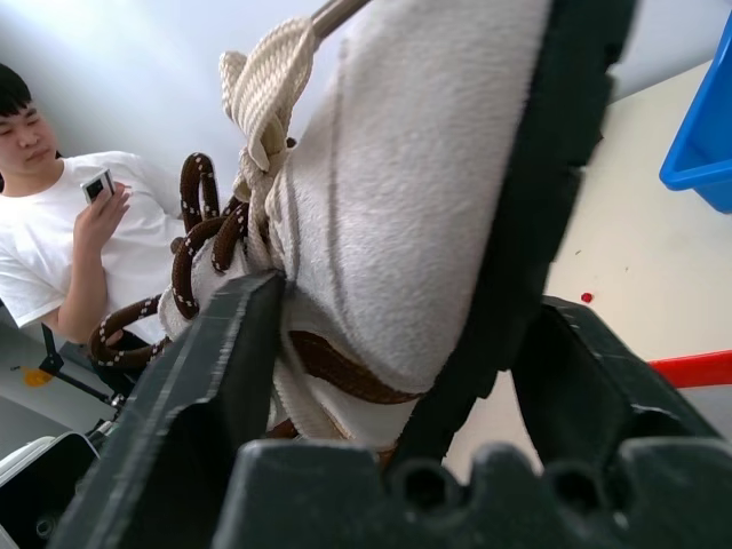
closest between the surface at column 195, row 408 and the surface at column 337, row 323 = the surface at column 195, row 408
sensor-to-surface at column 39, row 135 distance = 36.3 inches
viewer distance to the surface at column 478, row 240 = 2.7 inches
